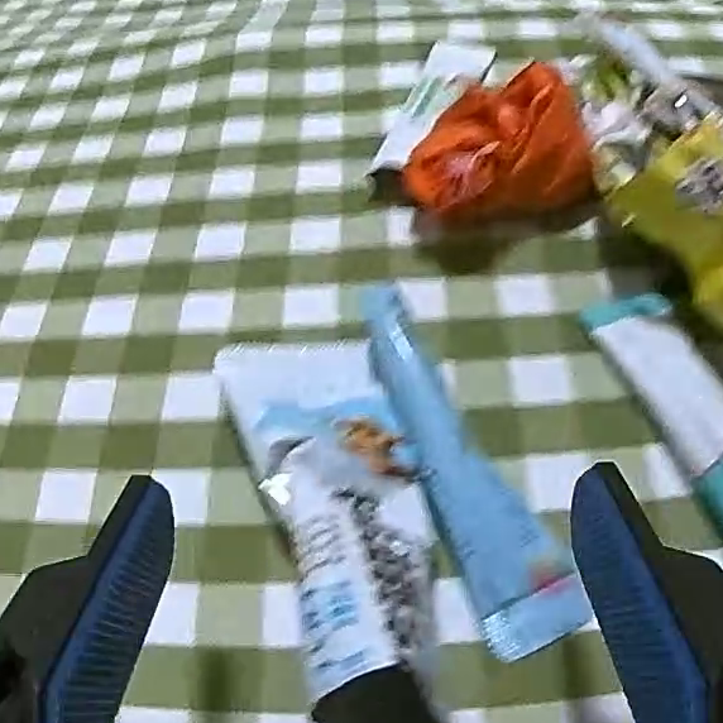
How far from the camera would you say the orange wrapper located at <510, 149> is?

20.2cm.

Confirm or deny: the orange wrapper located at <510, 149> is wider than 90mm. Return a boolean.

False

